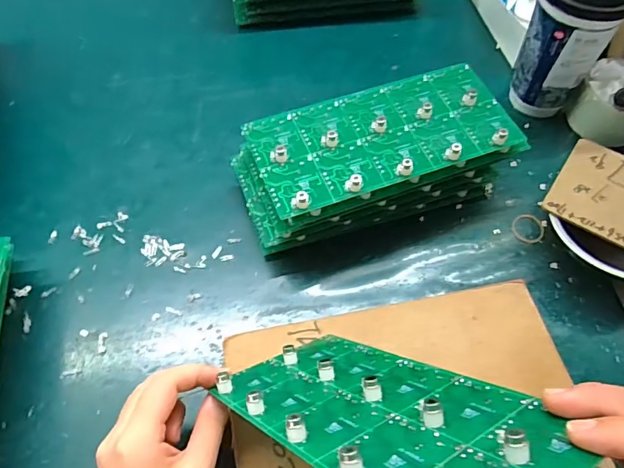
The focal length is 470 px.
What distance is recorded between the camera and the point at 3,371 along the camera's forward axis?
1.274ft

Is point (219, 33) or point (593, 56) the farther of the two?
point (219, 33)

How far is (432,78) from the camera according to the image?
0.46 m

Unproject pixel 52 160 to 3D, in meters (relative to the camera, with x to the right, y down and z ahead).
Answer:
(-0.265, -0.074, 0.510)

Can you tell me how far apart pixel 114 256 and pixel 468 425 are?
352 mm

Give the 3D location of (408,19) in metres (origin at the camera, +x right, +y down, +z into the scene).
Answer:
(0.139, -0.305, 0.693)

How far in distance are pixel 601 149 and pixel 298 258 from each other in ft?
1.06

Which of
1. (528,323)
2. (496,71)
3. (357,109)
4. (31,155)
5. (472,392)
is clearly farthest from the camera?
(496,71)

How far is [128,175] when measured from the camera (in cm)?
50.5

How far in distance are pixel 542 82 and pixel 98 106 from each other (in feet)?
1.60

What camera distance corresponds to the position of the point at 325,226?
42.4 centimetres

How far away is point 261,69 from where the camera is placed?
22.89 inches

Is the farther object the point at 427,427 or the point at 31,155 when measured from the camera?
the point at 31,155

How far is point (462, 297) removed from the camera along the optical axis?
1.290ft

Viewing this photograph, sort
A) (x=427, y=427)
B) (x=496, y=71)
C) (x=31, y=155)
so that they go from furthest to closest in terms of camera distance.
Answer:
(x=496, y=71) → (x=31, y=155) → (x=427, y=427)

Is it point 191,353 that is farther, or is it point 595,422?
point 191,353

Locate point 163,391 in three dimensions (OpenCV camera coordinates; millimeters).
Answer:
(-90, 97, 289)

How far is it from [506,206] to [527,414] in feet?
0.97

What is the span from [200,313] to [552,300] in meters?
0.32

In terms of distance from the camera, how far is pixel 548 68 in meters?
0.49

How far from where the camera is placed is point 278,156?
0.40 metres

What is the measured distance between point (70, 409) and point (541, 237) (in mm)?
439

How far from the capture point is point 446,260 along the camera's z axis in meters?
0.44
